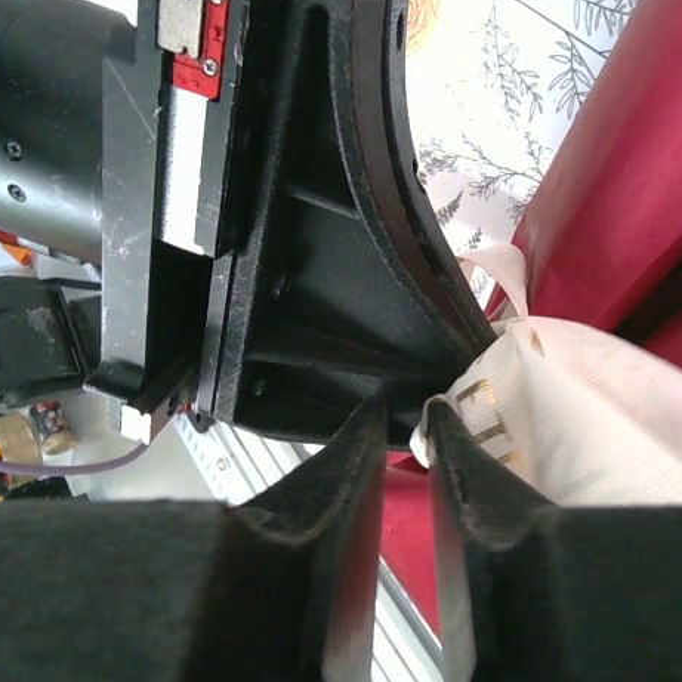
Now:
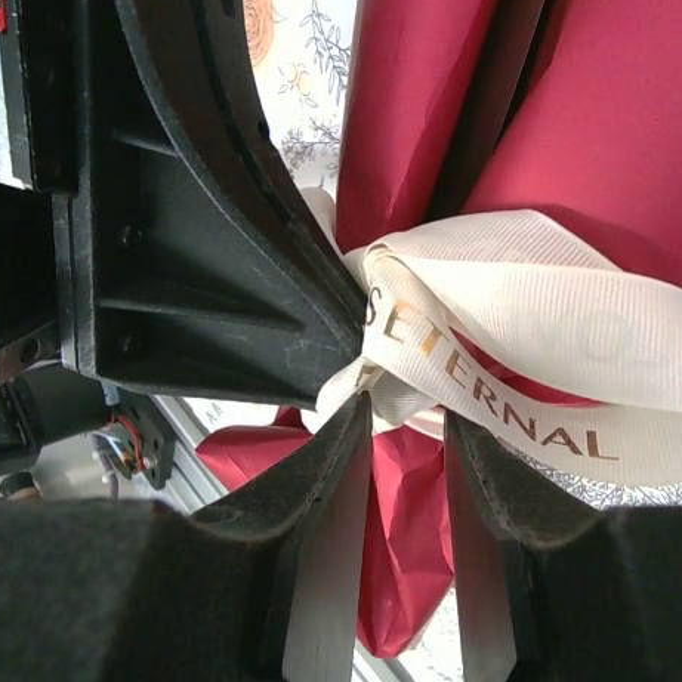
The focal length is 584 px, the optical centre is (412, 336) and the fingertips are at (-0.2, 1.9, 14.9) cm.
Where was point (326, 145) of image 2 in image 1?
[473, 162]
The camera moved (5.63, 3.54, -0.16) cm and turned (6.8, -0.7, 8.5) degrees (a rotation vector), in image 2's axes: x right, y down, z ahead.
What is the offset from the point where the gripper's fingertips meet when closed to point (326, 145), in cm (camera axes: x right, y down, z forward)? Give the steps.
In image 1: (473, 162)
Lens distortion: small
With the camera's turn undone = (473, 162) rotated by (-6.8, 0.7, -8.5) degrees = (458, 227)
Parallax in x = 458 − 326 = 132 px
Pixels from centre = 458 − 412 = 46 px
Depth = (focal length × move right − pixels from centre × move ahead) / parallax = (584 × 5.63 − 46 × (-0.16)) / 132 = (3287.92 − (-7.36)) / 132 = 3295.28 / 132 = 25.0 cm
Right of the camera = (x − centre x) × depth / focal length = (326 − 412) × 25.0 / 584 = -3.7 cm
Down from the camera = (y − centre y) × depth / focal length = (145 − 336) × 25.0 / 584 = -8.2 cm
Offset = (right, down, depth) − fingertips = (-3.7, -8.2, 25.0) − (-0.2, 1.9, 14.9) = (-3.5, -10.1, 10.1) cm
If I closed now, would that point be between the fingertips? no
